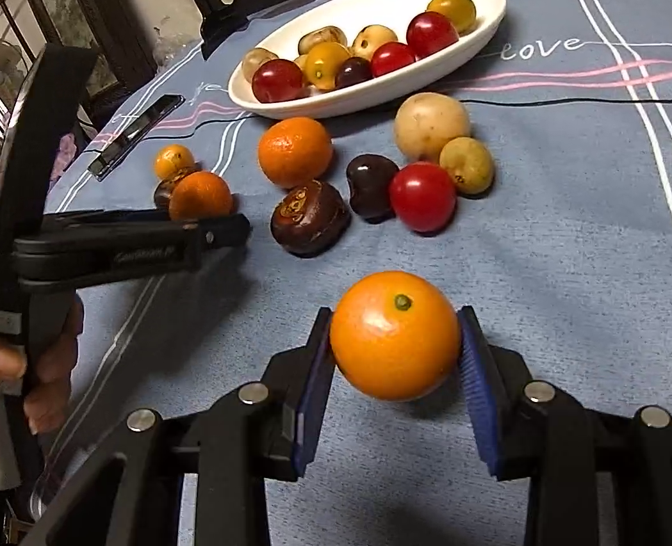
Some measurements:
As the crow flies, the surface at (301, 121) to the surface at (318, 212) is 0.07 metres.
The surface at (318, 212) is at a depth of 0.19 metres.
The surface at (510, 503) lies at a distance from the surface at (353, 173) of about 0.16 metres.
The surface at (243, 5) and the surface at (651, 11) are 0.59 metres apart.
Behind the surface at (510, 503), at a greater camera distance, sits the surface at (125, 54), by 1.20 metres.
The camera sees the surface at (651, 11) at a depth of 0.19 metres.
The surface at (243, 5) has a depth from the camera of 0.54 metres.
From the viewpoint of this photo, the surface at (353, 173) is 0.19 metres away.
